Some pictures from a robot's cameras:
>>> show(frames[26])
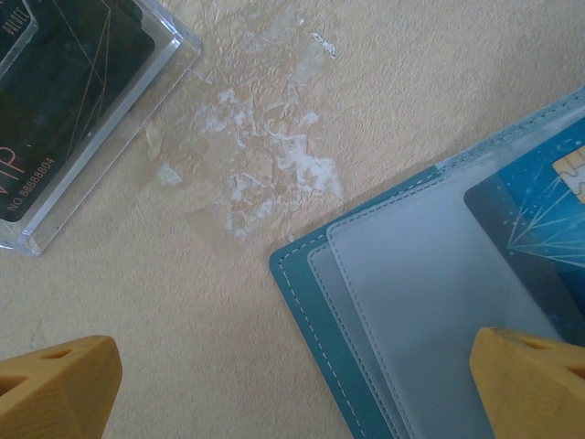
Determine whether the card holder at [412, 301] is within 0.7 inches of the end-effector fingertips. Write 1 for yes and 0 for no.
0
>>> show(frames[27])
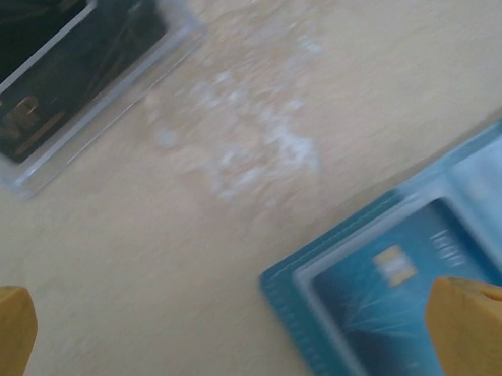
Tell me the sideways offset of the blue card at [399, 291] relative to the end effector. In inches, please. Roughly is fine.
right: 2 inches
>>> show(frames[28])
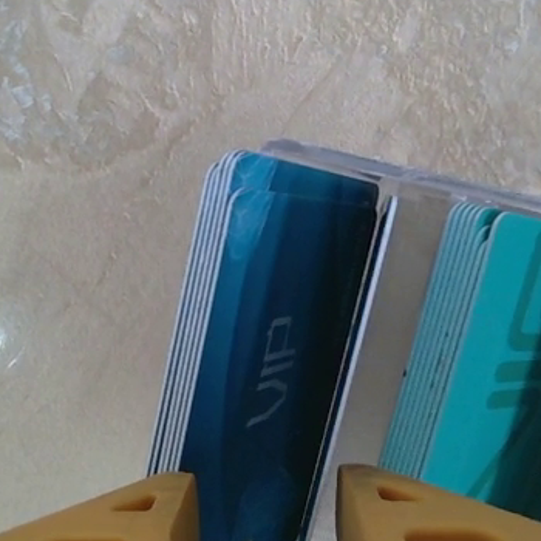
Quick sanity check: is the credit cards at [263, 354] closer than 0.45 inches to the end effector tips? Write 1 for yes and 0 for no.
0
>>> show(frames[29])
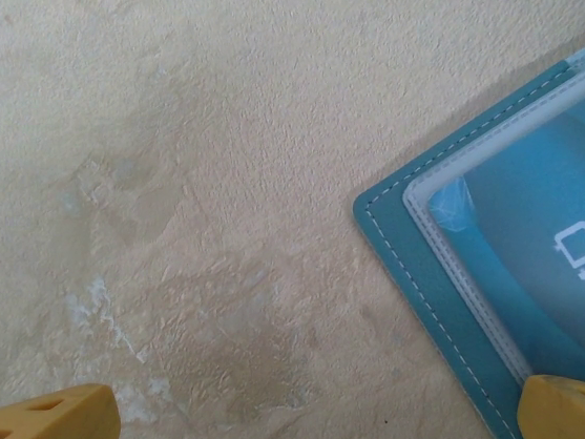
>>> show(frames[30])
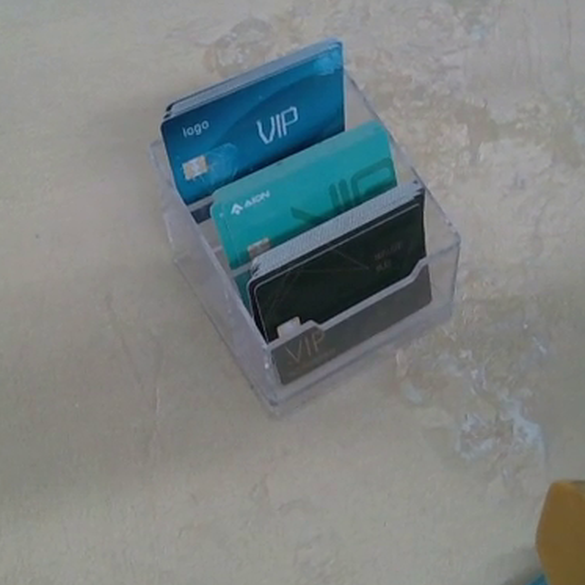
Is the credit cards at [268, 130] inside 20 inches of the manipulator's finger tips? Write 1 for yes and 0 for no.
1
